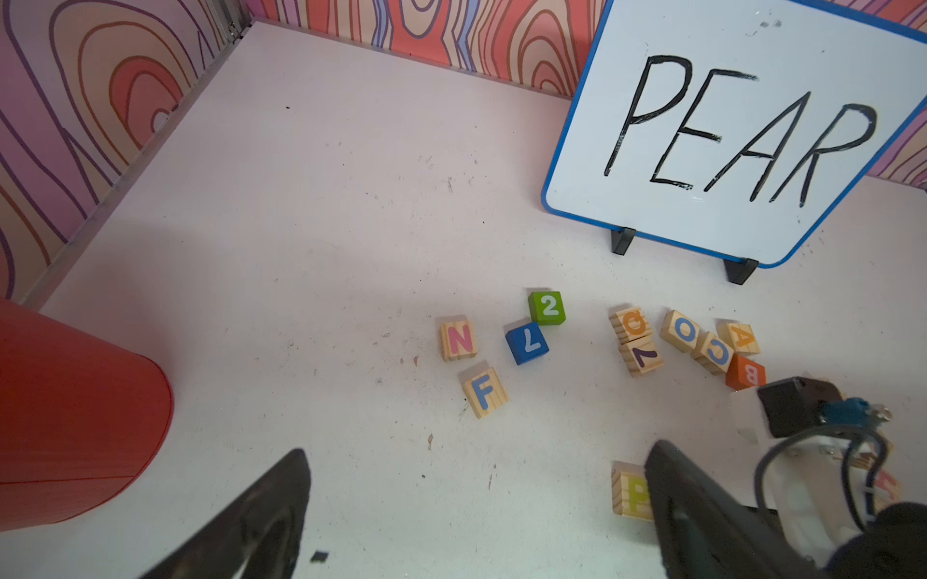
> Is the block at pixel x=484, y=391 positioned to the left or right of the gripper in this frame? Tell me briefly.
Relative to the end effector, the block at pixel x=484, y=391 falls on the right.
> How much approach distance remains between the fingertips and the block at pixel x=484, y=391? Give it in m. Tell me briefly.
The approach-axis offset between the TCP and the block at pixel x=484, y=391 is 0.143m.
